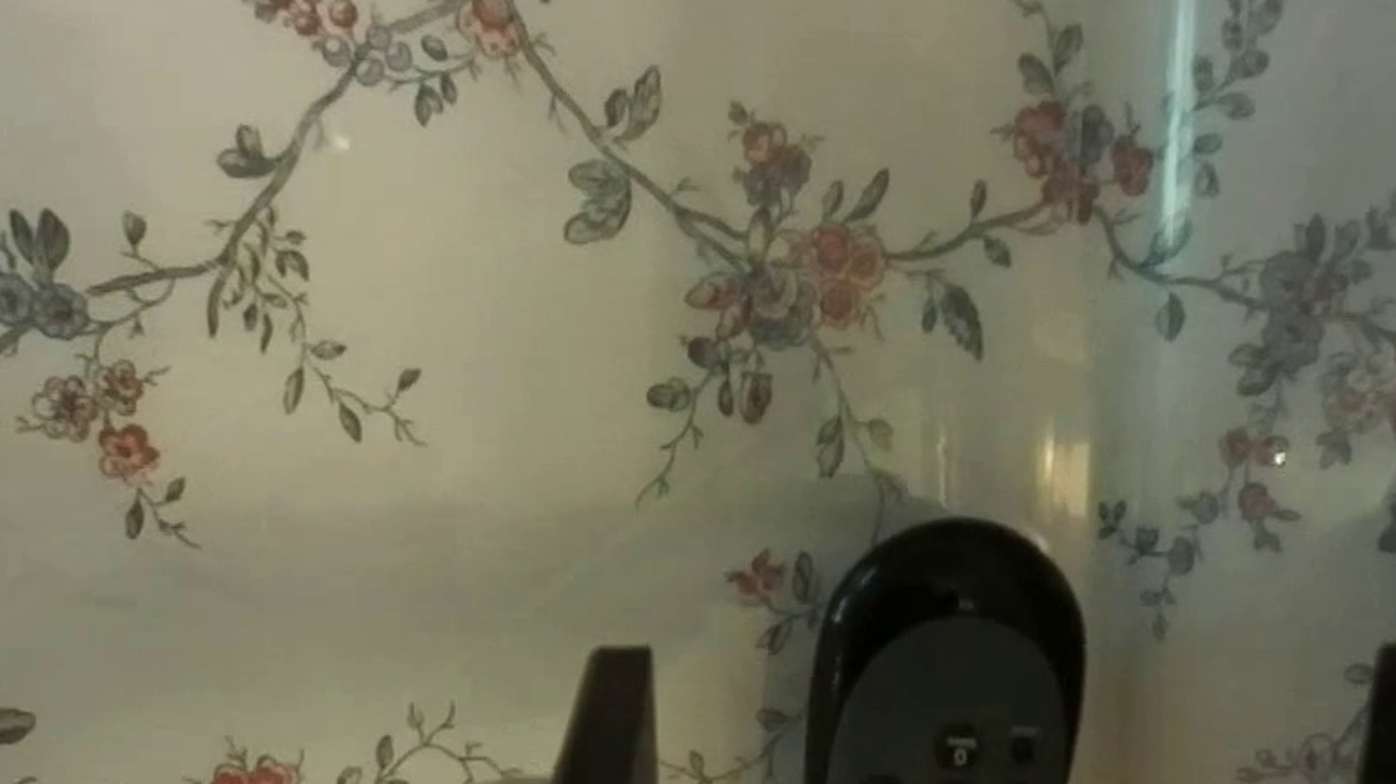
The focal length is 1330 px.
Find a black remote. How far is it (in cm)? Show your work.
Pixel: (952, 637)
Endpoints: (809, 739), (1068, 771)
Size in pixels = √((1068 − 809)² + (771 − 739)²) = 261 px
Physical size ≈ 4.6 cm
Depth = focal length × physical size ÷ size in pixels = 1330 × 4.6 ÷ 261 = 23.4 cm
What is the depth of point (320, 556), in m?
0.238
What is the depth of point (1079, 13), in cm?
25.5
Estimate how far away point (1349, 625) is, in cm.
27.2
